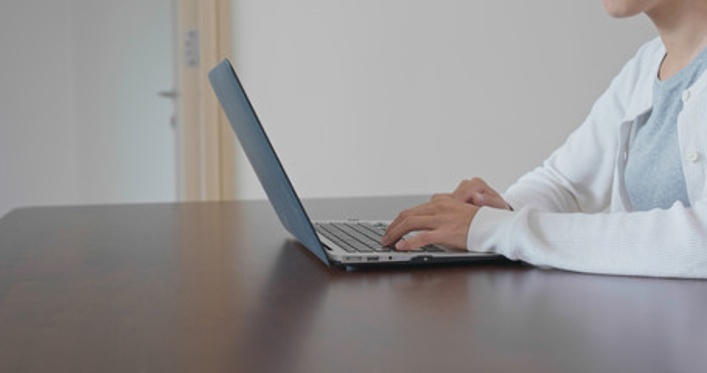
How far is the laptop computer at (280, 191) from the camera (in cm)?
86.3
